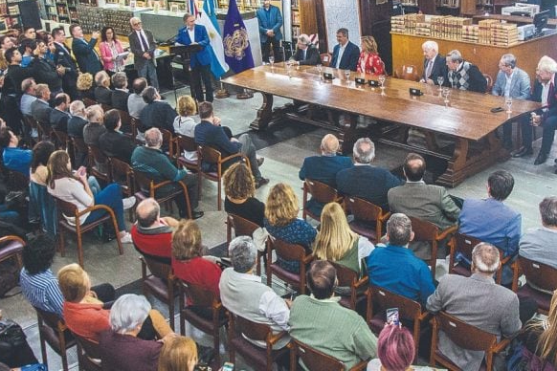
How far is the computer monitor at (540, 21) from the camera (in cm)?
919.5
